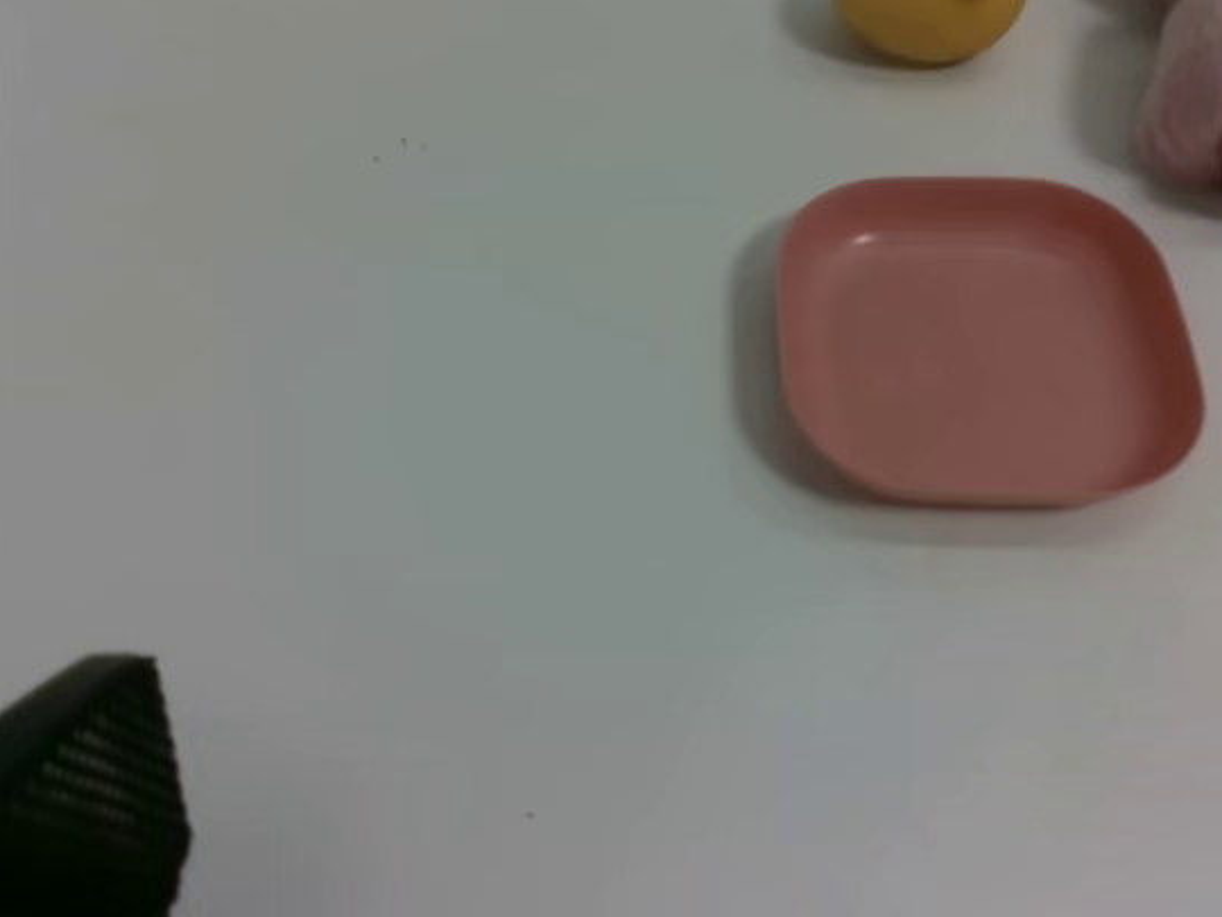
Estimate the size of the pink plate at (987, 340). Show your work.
Actual span ≈ 13.2 cm
Edge pixels: (781, 341), (1189, 341)
Apparent span = 1189 - 781 = 408 px
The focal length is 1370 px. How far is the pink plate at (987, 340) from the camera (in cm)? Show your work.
Depth = focal length × actual span / apparent span = 1370 × 13.2 / 408 = 44.3 cm
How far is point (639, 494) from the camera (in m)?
0.420
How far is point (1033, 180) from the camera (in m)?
0.491
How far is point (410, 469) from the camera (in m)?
0.421
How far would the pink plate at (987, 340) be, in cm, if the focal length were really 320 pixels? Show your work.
Depth = focal length × actual span / apparent span = 320 × 13.2 / 408 = 10.4 cm
